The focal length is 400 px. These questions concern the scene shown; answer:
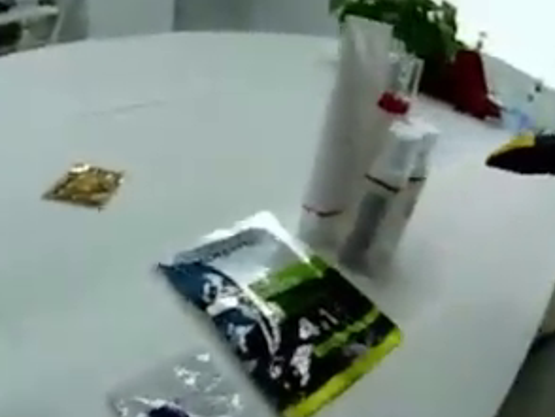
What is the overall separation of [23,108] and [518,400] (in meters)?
0.705

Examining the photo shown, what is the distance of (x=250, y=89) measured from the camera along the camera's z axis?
703 mm

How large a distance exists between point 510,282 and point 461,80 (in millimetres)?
847

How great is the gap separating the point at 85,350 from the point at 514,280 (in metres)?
0.419

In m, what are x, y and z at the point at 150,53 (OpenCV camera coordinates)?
(-0.278, -0.379, 0.870)

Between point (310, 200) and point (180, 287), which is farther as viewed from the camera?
point (310, 200)

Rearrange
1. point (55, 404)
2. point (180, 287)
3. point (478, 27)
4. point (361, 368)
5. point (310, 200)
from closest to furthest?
point (55, 404) < point (361, 368) < point (180, 287) < point (310, 200) < point (478, 27)

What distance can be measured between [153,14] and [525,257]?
3106 millimetres

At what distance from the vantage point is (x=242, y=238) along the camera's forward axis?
324mm

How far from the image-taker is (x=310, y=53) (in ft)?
3.899

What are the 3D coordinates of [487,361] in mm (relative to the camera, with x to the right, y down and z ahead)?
(176, 109, 275)

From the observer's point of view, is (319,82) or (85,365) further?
(319,82)

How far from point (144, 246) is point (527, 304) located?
1.242ft

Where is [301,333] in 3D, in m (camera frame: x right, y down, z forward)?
(0.017, 0.080, 0.252)

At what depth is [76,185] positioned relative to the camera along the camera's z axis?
35.2 centimetres

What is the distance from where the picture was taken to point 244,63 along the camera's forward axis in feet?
2.942

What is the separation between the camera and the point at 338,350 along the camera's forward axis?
24.8cm

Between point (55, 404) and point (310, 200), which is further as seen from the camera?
point (310, 200)

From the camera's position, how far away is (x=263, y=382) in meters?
0.216

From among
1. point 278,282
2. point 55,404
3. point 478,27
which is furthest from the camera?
point 478,27

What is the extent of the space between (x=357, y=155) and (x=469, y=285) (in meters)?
0.172

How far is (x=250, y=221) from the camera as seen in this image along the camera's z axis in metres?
0.350

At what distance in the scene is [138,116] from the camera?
0.523 m
